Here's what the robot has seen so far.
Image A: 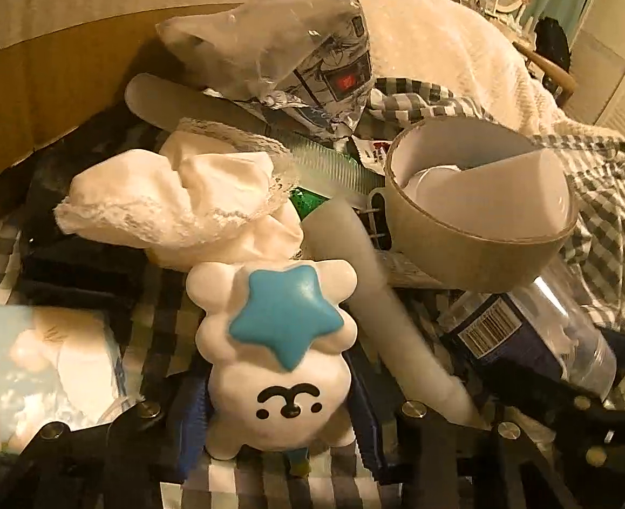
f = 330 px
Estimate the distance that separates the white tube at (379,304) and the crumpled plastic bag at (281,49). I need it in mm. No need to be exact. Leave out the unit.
101
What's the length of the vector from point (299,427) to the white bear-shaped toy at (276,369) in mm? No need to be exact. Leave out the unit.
19
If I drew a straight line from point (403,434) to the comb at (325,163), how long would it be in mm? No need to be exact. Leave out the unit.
126
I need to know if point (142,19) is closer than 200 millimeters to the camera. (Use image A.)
yes
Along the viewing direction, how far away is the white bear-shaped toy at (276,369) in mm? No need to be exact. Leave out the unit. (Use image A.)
82
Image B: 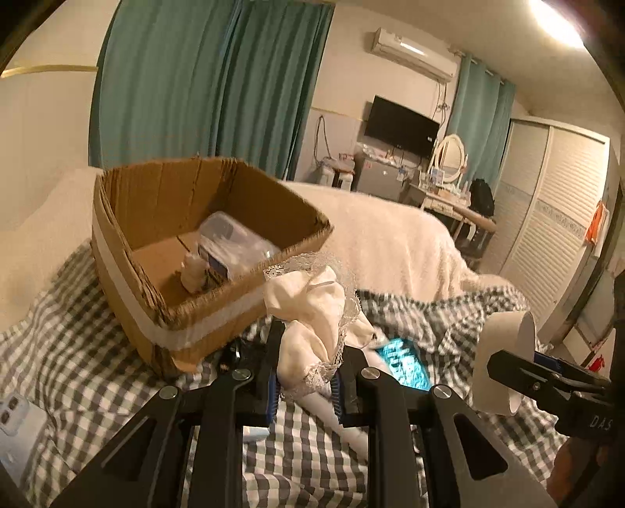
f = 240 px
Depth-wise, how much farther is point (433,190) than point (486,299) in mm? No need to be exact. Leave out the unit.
1590
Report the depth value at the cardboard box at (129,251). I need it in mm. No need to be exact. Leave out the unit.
142
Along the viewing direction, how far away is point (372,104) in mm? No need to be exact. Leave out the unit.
1792
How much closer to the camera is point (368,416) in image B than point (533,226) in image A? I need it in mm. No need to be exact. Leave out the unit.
26
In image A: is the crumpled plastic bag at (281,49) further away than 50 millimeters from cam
yes
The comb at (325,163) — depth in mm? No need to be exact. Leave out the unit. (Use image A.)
159
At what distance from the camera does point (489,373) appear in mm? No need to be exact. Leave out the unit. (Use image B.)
104
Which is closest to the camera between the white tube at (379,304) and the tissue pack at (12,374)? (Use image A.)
tissue pack
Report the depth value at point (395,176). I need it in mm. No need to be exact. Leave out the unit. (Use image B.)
1866
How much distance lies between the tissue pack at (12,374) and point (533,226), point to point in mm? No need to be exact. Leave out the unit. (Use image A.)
167
